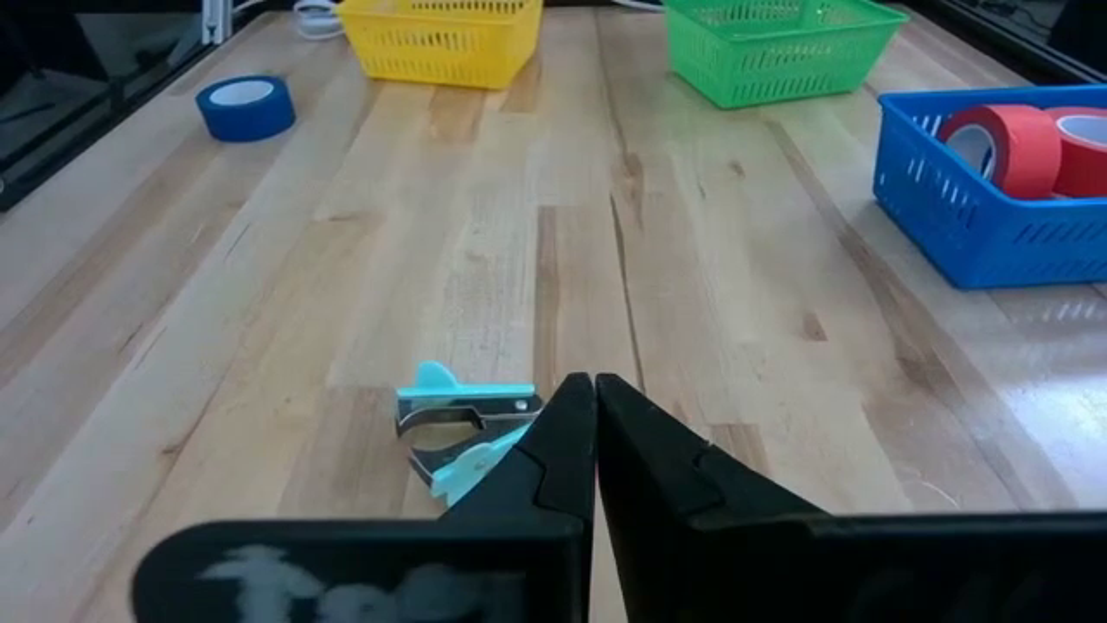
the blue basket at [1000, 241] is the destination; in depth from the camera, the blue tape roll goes closer
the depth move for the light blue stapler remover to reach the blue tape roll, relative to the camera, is farther
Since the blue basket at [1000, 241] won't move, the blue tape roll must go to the right in the image to meet it.
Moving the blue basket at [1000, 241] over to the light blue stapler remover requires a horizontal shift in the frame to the left.
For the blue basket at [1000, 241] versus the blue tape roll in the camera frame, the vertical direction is down.
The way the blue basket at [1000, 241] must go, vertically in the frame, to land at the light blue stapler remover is down.
